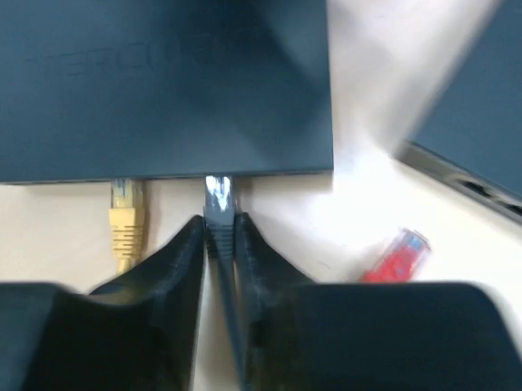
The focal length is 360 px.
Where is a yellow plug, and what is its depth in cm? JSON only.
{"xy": [126, 214], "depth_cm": 15.6}
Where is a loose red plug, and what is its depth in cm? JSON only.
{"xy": [396, 259], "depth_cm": 13.4}
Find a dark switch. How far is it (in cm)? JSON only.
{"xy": [159, 73], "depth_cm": 14.4}
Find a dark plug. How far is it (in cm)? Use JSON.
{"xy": [220, 198], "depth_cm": 14.4}
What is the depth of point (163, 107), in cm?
14.3
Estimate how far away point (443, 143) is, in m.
0.116
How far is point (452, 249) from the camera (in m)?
0.130
